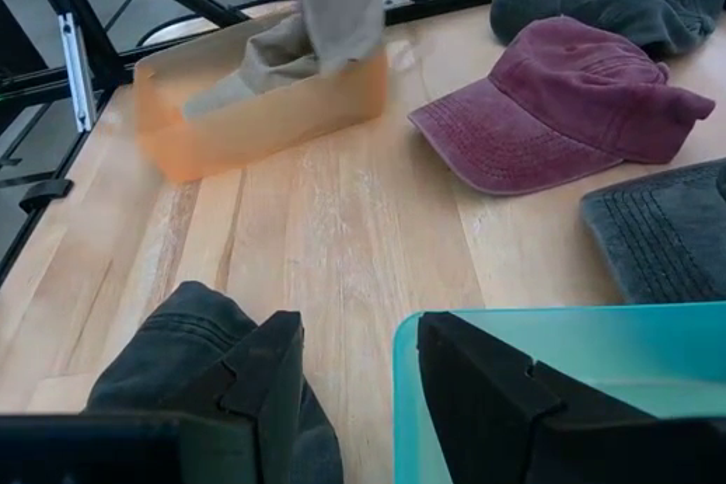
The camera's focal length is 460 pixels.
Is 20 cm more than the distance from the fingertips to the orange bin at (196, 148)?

No

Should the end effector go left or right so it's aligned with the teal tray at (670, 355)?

right

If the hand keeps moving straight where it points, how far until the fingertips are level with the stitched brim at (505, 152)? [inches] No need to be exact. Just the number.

10

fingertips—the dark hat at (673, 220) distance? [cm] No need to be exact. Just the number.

25

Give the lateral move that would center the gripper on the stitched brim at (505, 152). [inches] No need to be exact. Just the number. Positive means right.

5

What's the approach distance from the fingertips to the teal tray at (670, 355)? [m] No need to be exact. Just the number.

0.10

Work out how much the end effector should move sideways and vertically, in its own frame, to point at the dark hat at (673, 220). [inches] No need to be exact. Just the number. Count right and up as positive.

[8, -1]

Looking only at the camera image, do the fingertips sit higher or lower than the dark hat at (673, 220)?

Lower

